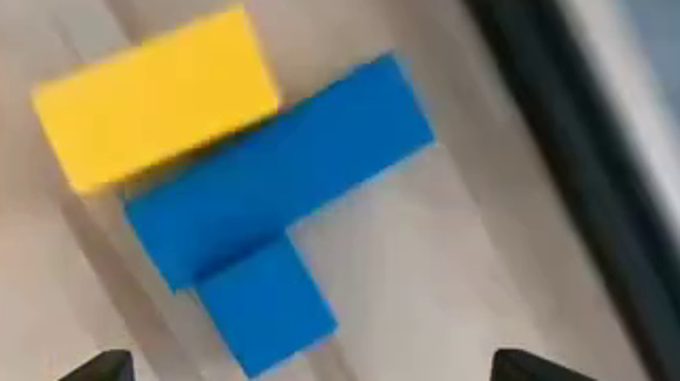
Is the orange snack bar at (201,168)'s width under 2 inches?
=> orange snack bar not visible
At which pixel can you see a small blue cube, and how far away, in inches?
=> (263,307), 7 inches
Locate the blue bar with one point.
=> (284,164)
Would a 0.6 inches slot accommodate the yellow block at (155,96) widthwise?
=> nope
